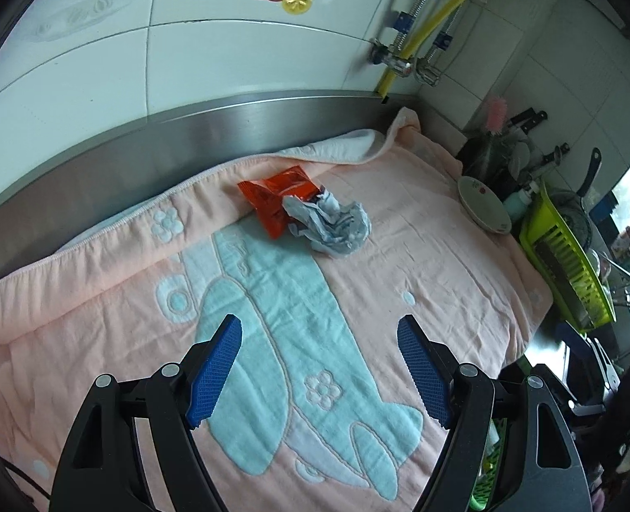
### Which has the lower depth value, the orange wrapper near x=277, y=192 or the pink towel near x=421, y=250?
the orange wrapper

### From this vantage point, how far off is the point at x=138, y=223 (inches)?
9.4 inches

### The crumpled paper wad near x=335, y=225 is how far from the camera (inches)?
12.0 inches

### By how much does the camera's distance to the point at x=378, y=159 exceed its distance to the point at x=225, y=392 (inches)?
11.1 inches

